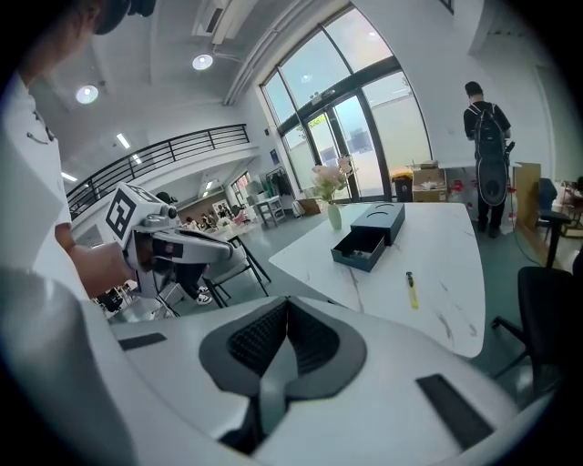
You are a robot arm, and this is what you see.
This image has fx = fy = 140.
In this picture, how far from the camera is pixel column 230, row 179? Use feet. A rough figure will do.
18
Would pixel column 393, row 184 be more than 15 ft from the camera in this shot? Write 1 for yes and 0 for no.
0
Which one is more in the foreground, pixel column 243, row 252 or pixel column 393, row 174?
pixel column 243, row 252
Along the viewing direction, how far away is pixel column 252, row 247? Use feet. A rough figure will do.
10
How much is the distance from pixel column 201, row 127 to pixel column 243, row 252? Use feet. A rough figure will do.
15
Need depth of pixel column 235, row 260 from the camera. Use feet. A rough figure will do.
4
